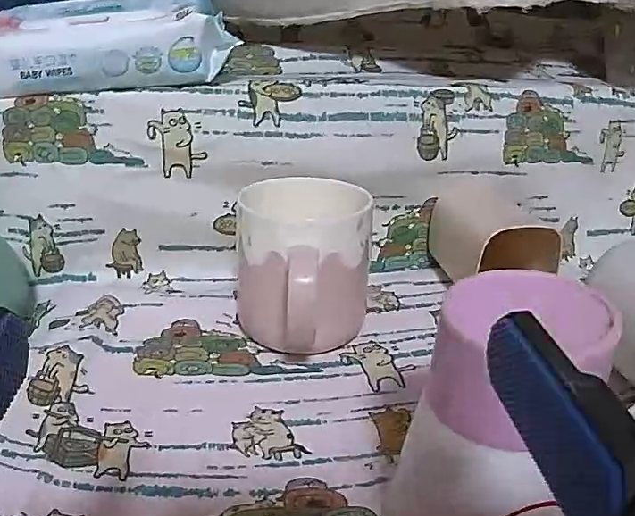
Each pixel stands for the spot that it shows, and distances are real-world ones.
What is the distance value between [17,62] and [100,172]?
4.08 inches

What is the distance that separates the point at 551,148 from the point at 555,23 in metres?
0.237

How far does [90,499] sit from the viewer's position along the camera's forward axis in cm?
21.8

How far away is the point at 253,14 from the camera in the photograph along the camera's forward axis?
0.448 meters

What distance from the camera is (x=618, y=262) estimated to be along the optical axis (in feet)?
0.992

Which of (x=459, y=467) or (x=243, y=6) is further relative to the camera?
(x=243, y=6)

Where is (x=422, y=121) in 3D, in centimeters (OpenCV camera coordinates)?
(8.4, -10.4, 41.6)

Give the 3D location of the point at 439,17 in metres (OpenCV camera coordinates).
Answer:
(0.140, -0.257, 0.551)

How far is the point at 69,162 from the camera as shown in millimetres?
372

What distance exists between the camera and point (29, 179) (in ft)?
1.216

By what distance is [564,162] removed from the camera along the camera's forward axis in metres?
0.465

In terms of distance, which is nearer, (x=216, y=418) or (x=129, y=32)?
(x=216, y=418)

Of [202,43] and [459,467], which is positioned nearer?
[459,467]

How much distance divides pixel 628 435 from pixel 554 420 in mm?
16

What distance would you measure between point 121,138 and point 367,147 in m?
0.185

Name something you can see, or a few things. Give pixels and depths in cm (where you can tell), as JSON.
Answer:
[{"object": "pink-and-white cup", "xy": [489, 415], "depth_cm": 15.9}, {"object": "beige cup", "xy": [498, 241]}, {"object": "pink drip mug", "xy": [302, 263], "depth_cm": 29.5}]

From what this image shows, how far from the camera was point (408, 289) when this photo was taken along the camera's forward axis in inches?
17.01

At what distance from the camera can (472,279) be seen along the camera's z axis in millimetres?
197
